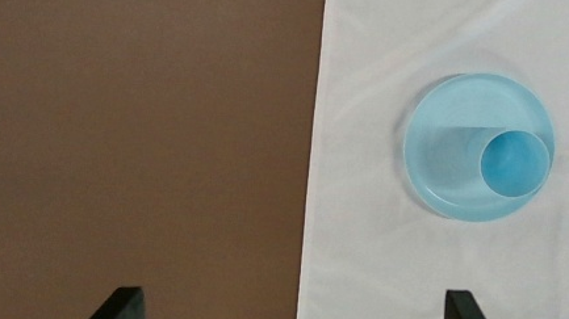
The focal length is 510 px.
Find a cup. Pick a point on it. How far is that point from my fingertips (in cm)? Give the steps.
Where the fingertips would meet: pixel (294, 318), depth ≈ 16.4 cm
Cup: pixel (515, 164), depth ≈ 58.4 cm
Ahead = object depth − fingertip depth = 58.4 − 16.4 = 42.0 cm
Right of the fingertips ≈ 22.8 cm
Down from the fingertips ≈ -1.8 cm
Straight-line distance = √(ahead² + right² + down²) = √(42.0² + 22.8² + (-1.8)²) = 47.8 cm
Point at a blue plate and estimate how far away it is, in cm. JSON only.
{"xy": [443, 150], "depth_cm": 63.4}
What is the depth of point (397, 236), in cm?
65.4
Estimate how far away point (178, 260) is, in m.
0.661
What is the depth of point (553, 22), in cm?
61.8
